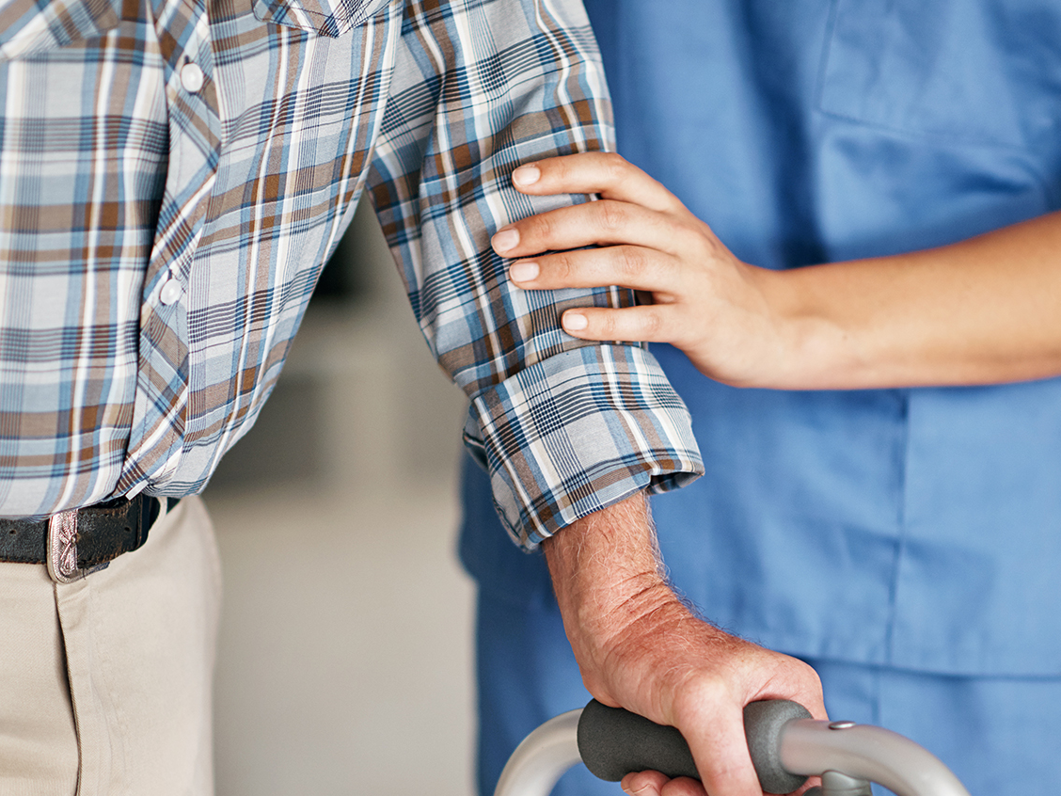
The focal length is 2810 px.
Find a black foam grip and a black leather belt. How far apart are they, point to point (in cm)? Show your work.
Black foam grip: at (669, 747), depth ~ 132.9 cm
Black leather belt: at (30, 537), depth ~ 146.0 cm
Offset across the image ~ 35.5 cm
Depth offset = 146.0 - 132.9 = 13.1 cm
Straight-line distance = sqrt(offset across the image**2 + depth offset**2) = sqrt(35.5**2 + 13.1**2) = 37.8 cm
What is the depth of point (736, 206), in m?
1.631
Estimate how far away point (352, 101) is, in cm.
146.2
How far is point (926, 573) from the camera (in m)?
1.633
